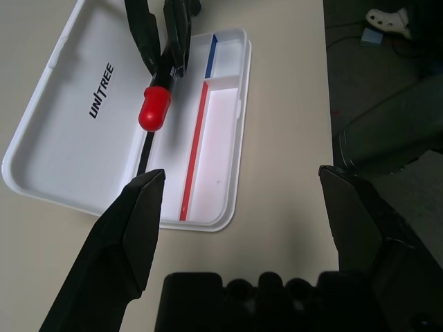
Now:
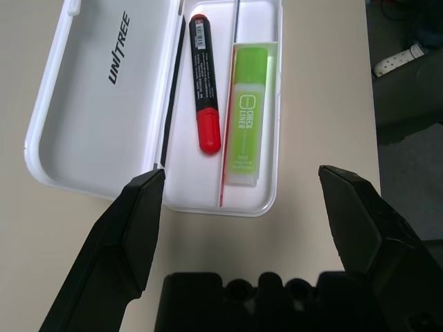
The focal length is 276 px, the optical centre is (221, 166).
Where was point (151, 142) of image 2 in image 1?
[128, 166]
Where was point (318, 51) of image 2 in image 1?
[278, 81]
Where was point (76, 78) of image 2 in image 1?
[54, 112]
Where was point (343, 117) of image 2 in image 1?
[299, 136]
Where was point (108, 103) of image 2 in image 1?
[85, 132]
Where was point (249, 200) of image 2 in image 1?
[210, 215]
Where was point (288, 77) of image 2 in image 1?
[251, 105]
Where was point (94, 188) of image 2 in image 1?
[66, 202]
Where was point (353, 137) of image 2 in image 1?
[308, 154]
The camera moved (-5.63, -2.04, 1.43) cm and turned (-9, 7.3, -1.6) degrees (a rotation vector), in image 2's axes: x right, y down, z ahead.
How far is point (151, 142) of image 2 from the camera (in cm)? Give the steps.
Match in image 1: (128, 166)
Lens distortion: small
Corrected for the turn = (128, 166) rotated by (9, -7.3, 1.6) degrees = (86, 118)
Disparity in x = 86 - 151 = -65 px
Pixels from centre = 86 - 221 = -135 px
Depth = (focal length · move right - pixels from centre · move ahead) / disparity = (276 · (-5.63) - (-135) · 1.43) / (-65) = (-1553.88 - (-193.05)) / (-65) = -1360.83 / (-65) = 20.9 cm
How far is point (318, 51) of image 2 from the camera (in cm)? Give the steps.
Match in image 1: (278, 81)
Lens distortion: small
Corrected for the turn = (278, 81) rotated by (9, -7.3, 1.6) degrees = (247, 34)
Disparity in x = 247 - 318 = -71 px
Pixels from centre = 247 - 221 = 26 px
Depth = (focal length · move right - pixels from centre · move ahead) / disparity = (276 · (-5.63) - 26 · 1.43) / (-71) = (-1553.88 - 37.18) / (-71) = -1591.06 / (-71) = 22.4 cm
